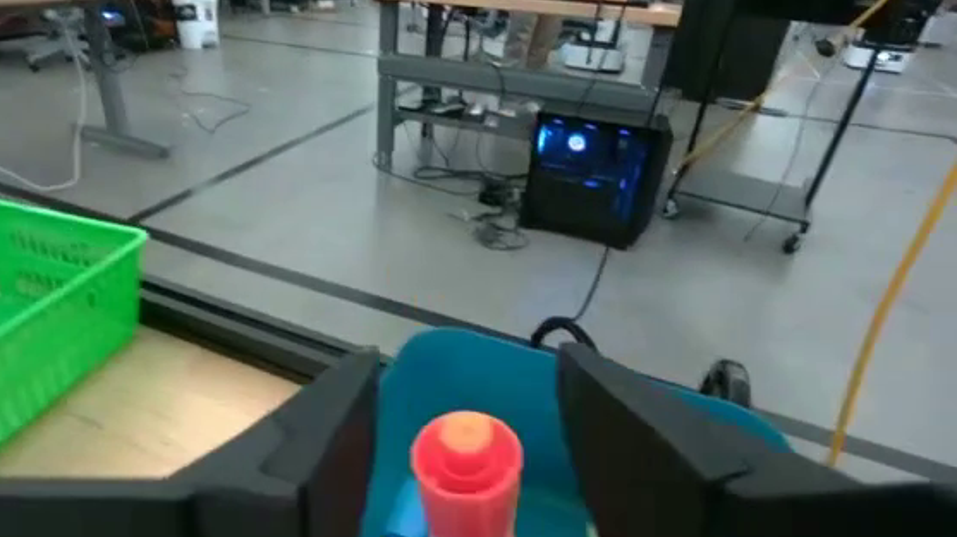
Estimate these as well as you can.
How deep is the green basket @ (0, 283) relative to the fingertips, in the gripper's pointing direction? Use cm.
~18.7 cm
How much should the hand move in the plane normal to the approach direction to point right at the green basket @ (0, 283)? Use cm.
23.9 cm left, then 5.9 cm down
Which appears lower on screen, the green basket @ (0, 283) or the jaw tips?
The jaw tips
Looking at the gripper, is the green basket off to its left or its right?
Left
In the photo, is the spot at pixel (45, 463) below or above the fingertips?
Below
